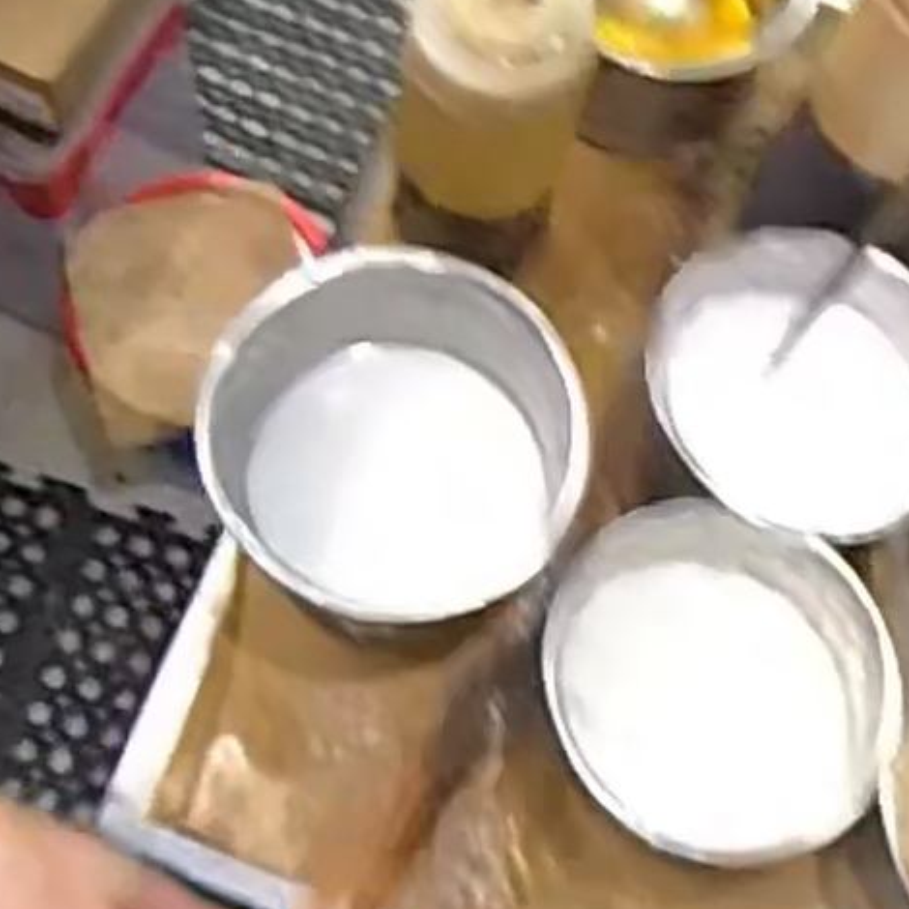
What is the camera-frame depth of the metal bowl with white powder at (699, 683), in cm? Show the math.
Opposite edges: (710, 501), (710, 867)
Actual size across the line of sight ≈ 13.6 cm
Size in pixels = 867 − 501 = 366 px
Focal length ≈ 1550 px
Depth = focal length × actual size ÷ size in pixels = 1550 × 13.6 ÷ 366 = 57.6 cm
